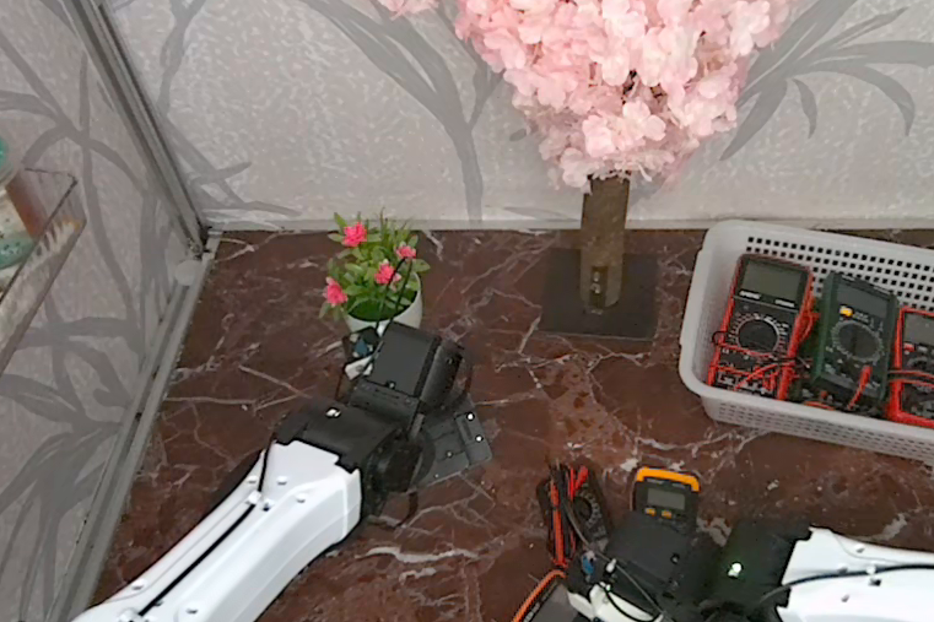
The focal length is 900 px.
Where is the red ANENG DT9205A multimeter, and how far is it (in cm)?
(762, 342), 100.3 cm
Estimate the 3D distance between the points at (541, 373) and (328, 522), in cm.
53.7
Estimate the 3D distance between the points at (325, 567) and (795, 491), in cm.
50.4
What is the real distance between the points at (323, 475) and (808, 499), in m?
0.588
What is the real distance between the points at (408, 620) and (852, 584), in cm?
50.6
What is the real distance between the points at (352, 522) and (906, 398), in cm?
62.5
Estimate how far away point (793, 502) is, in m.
0.973
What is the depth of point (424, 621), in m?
0.891
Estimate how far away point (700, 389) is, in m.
0.949
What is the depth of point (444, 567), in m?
0.927
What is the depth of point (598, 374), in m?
1.082
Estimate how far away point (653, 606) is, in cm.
65.2
